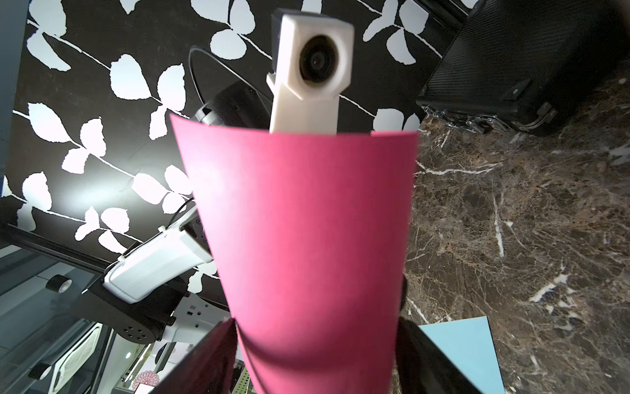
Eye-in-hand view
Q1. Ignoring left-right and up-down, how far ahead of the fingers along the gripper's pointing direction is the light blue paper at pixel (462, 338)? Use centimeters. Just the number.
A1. 11.5

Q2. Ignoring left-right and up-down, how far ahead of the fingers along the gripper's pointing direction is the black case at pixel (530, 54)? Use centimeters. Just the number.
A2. 27.0

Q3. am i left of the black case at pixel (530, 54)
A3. Yep

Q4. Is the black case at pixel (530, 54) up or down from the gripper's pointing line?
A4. up

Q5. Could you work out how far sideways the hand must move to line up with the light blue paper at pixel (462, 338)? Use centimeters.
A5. right by 18.7

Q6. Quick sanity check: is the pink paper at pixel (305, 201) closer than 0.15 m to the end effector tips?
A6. Yep

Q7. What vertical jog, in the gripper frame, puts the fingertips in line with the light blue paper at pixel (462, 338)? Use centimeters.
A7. down by 17.7

